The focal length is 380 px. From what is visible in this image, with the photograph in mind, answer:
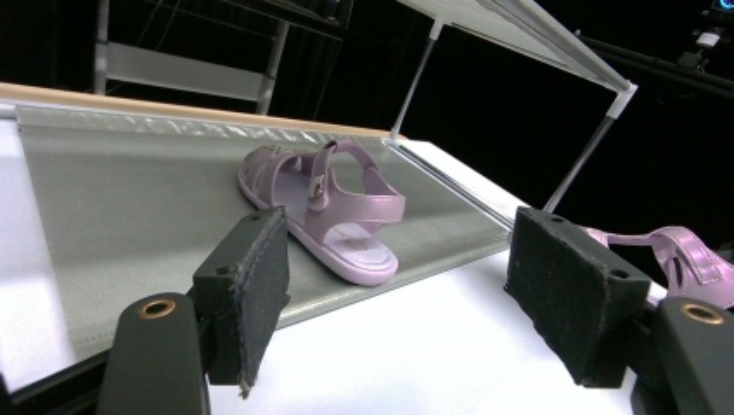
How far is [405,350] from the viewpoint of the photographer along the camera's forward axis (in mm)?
229

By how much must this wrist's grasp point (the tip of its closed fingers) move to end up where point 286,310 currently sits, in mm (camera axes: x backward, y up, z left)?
(-100, -51, 55)

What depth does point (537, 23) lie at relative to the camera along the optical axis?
0.212 metres

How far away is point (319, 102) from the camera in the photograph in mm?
1945

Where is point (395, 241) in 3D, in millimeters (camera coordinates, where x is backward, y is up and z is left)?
(-332, -29, -25)

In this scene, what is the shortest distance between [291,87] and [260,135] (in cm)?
176.4

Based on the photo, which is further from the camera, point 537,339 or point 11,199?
point 537,339

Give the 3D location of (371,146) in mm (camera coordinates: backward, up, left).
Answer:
(-538, 88, -6)

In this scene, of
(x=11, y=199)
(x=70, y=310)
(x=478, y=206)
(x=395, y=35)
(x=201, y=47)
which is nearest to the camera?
(x=70, y=310)

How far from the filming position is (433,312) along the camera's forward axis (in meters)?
0.271

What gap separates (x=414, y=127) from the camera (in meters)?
1.661

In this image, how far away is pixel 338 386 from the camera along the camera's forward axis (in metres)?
0.191

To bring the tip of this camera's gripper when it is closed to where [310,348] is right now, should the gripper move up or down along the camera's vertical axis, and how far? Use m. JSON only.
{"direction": "down", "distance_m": 0.070}

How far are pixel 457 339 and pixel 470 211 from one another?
0.233 m

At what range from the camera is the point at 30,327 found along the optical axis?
15.9 centimetres

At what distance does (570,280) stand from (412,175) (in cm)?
42.3

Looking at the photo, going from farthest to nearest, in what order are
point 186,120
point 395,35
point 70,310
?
point 395,35 > point 186,120 > point 70,310

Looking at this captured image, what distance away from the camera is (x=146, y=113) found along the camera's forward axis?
0.387 meters

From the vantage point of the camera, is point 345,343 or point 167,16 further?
point 167,16

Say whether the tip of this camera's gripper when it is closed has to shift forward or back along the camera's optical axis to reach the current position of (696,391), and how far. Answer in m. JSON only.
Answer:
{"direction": "back", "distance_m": 0.065}

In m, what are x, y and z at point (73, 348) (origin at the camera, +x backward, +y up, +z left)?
(-0.158, -0.060, 0.124)

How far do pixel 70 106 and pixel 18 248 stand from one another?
187mm

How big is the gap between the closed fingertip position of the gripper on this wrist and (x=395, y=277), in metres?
0.173

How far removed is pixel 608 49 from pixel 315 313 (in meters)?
1.339

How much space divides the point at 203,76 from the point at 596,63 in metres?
1.762

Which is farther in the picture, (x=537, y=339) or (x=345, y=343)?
(x=537, y=339)

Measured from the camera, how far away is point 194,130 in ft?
1.226
